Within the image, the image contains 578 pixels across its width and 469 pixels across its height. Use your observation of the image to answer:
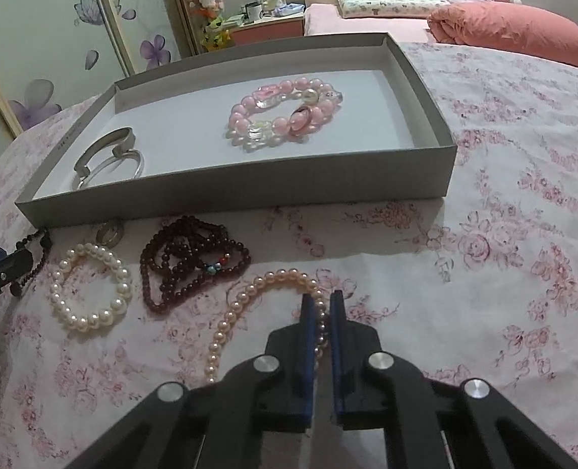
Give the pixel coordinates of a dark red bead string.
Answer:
(192, 262)

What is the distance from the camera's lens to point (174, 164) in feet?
0.72

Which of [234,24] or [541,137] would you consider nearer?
[541,137]

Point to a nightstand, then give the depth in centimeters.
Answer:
[268, 30], 162.3 centimeters

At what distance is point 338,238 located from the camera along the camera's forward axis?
0.15 meters

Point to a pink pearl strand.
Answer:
(243,317)

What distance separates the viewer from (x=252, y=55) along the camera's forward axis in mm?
288

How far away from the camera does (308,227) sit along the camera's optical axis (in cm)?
16.0

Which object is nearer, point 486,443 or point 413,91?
point 486,443

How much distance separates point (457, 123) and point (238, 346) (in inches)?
8.27

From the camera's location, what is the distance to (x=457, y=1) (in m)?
1.29

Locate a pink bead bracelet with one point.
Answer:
[283,116]

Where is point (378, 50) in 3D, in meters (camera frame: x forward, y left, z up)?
(0.265, -0.087, 0.188)

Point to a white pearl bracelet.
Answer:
(89, 287)

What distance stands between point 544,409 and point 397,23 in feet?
5.59

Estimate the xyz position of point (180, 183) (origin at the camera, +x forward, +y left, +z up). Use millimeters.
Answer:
(158, 58, 27)

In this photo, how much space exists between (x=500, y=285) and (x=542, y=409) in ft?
0.21

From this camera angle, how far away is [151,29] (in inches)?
57.13

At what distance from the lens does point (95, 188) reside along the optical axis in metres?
0.17

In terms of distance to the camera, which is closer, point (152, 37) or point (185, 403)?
point (185, 403)

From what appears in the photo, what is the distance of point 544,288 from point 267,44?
0.32 m

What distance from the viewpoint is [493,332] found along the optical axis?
4.19 inches

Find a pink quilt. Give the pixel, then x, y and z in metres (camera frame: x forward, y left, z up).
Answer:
(510, 32), at (0.708, -0.762, 0.721)
